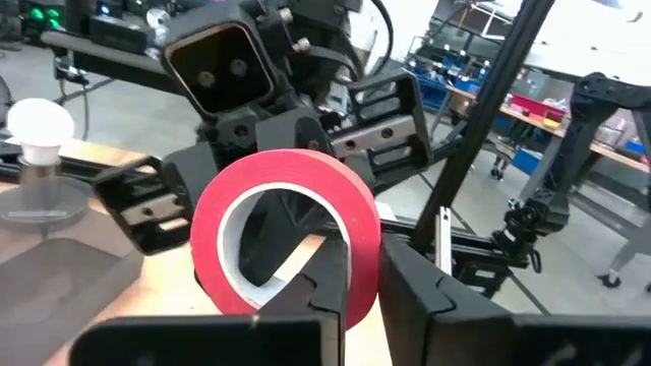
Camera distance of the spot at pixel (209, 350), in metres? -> 0.036 metres.
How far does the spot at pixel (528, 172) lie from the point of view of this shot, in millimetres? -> 3805 millimetres.
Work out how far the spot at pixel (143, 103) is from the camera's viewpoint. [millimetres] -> 3126 millimetres.
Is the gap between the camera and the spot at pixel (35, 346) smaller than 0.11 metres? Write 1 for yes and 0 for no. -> 0
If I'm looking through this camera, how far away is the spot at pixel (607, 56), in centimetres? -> 417.6 centimetres.
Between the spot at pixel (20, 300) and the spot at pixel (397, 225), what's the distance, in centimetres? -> 56.7 centimetres.
